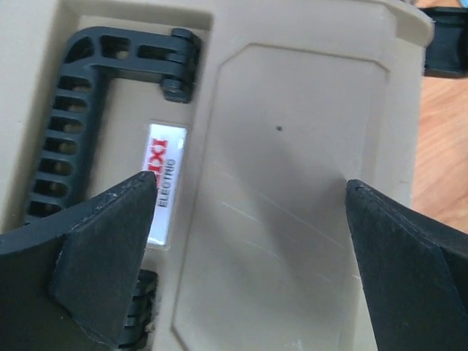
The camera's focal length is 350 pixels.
Suppose you tipped the photo onto its side so its top edge faced right. Which of the black latch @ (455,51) or the white label @ (166,140) would sit nearer the left edge? the white label
If the robot's rightward approach in the camera view was meant to end in line with the black latch, which error did it make, overshot or stopped short? stopped short
Going by the picture, should the black latch be shifted left or right to make it more off-centre? right
When handing tools across in bottom-to-top image order, which of the red label @ (157,162) or the black latch passes over first? the red label
